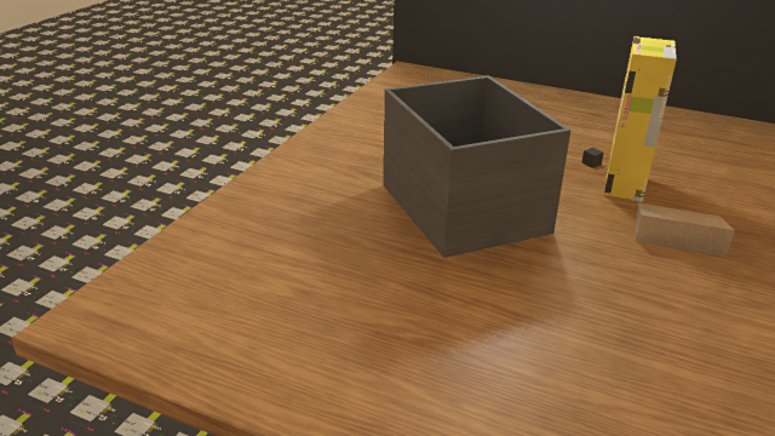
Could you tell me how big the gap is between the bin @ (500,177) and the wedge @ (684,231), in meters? 0.117 meters.
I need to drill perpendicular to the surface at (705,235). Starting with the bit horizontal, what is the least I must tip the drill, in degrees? 0 deg.
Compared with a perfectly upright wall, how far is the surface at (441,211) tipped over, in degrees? 0 deg.
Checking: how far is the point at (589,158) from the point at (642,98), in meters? 0.195 meters.
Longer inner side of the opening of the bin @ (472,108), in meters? 0.214 meters.
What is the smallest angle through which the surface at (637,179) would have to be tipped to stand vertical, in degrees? 0 deg.
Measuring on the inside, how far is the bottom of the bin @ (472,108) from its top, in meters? 0.160 meters.
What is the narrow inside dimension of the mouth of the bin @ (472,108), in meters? 0.169 meters.
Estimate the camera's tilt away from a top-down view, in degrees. 59 deg.
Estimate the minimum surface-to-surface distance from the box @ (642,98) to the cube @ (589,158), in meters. 0.022 meters.
